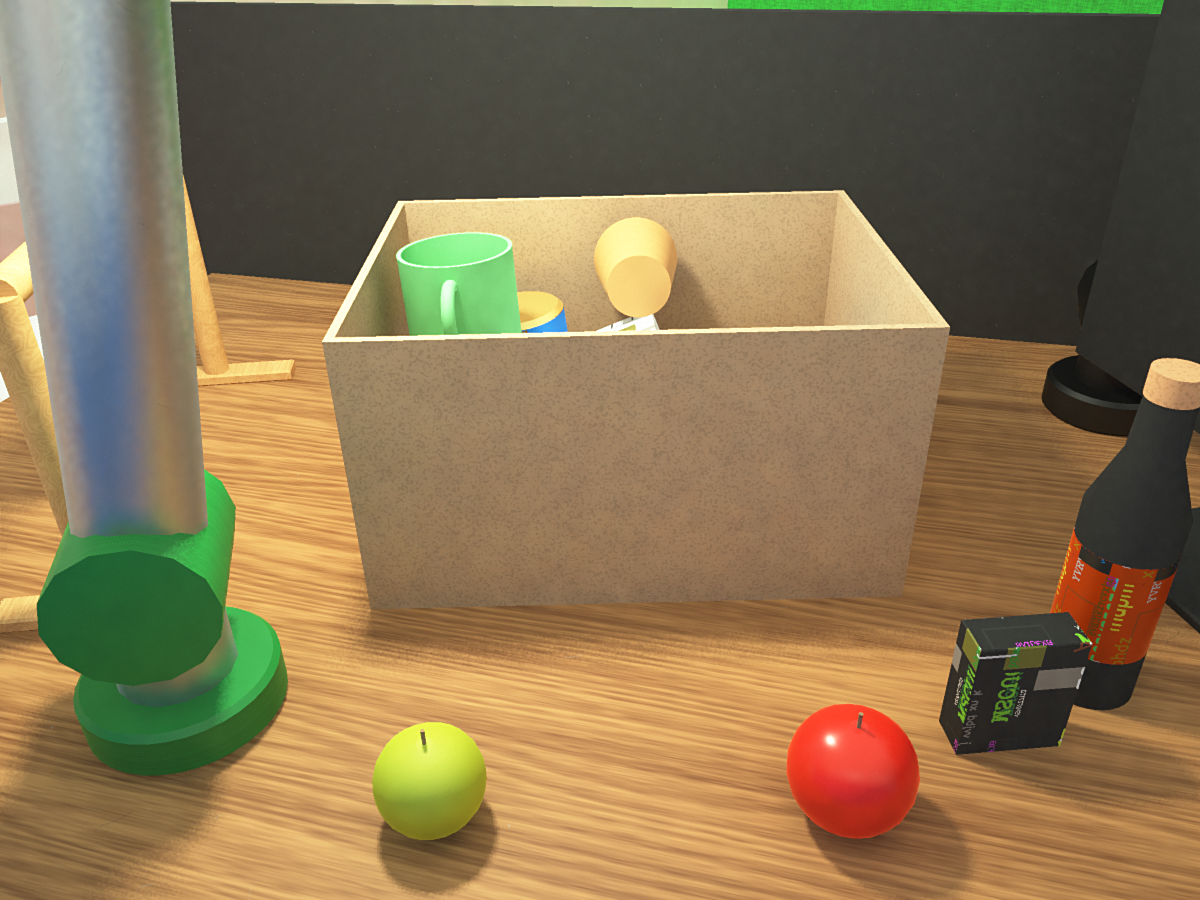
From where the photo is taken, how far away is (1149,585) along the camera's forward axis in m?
0.58

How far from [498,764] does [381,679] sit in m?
0.12

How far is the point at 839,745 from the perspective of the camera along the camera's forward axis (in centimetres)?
53.4

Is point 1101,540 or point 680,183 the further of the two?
point 680,183

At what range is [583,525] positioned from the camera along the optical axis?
27.63 inches

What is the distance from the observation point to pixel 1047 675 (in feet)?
1.90

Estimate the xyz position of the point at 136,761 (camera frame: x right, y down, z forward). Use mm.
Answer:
(-281, 189, 597)

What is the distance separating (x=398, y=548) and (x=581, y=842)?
0.25 meters

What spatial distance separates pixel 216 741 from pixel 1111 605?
0.55 m

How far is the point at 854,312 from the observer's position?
832 mm

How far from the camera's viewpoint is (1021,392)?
101.2cm

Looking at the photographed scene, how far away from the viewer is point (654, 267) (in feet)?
2.62

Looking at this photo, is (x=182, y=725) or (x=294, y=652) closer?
(x=182, y=725)

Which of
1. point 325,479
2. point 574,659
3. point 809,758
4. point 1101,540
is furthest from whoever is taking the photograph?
point 325,479

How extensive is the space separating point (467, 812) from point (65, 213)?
14.49 inches

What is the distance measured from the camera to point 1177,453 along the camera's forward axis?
1.819ft

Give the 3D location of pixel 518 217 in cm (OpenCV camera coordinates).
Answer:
(-7.3, -20.9, 88.5)
